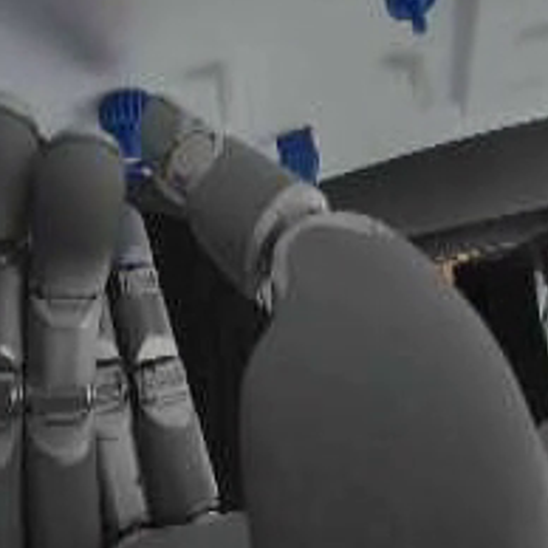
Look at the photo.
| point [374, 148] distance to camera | 22.3 cm |
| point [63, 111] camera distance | 12.5 cm |
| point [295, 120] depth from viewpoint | 17.5 cm |
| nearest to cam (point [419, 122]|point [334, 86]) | point [334, 86] |
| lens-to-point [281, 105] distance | 16.0 cm |
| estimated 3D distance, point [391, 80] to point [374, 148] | 7.2 cm |
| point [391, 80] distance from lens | 15.1 cm |
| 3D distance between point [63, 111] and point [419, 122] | 17.3 cm |
